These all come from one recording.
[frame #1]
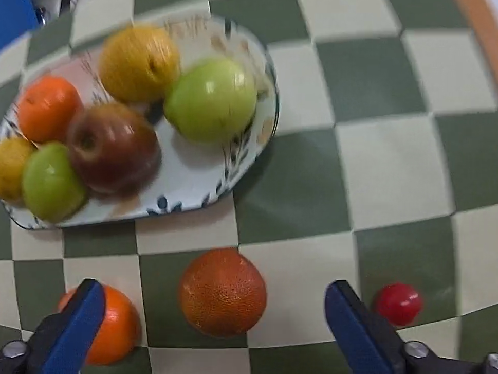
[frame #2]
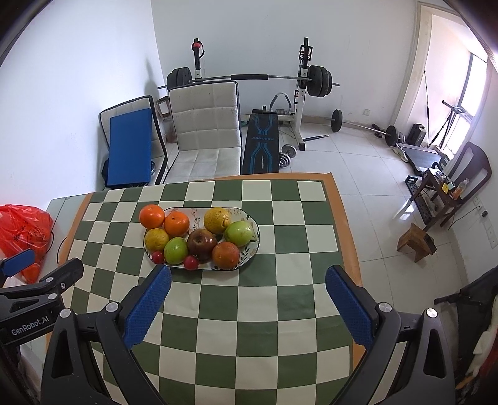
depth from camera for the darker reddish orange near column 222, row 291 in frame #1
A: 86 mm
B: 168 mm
B
